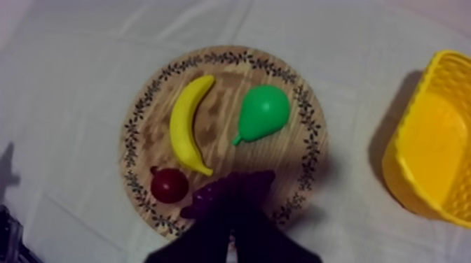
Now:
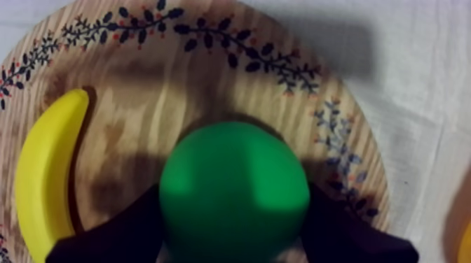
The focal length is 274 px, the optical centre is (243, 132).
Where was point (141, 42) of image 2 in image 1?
[236, 64]
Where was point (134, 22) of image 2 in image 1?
[235, 57]
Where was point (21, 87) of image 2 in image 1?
[178, 73]
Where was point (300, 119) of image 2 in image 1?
[289, 91]
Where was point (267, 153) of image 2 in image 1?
[274, 89]
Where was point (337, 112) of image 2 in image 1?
[302, 89]
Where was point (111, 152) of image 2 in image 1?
[217, 101]
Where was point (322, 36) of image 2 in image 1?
[300, 68]
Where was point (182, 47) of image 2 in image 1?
[251, 67]
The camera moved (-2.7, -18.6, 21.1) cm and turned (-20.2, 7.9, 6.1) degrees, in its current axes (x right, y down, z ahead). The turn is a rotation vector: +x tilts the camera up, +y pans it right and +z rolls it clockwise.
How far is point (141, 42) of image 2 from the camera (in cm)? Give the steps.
Same point in image 1: (236, 64)
Lens distortion: too large to triangulate
Depth ~ 13.1 cm
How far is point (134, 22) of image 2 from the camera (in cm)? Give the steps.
Same point in image 1: (235, 57)
Lens distortion: too large to triangulate
Depth ~ 12.9 cm
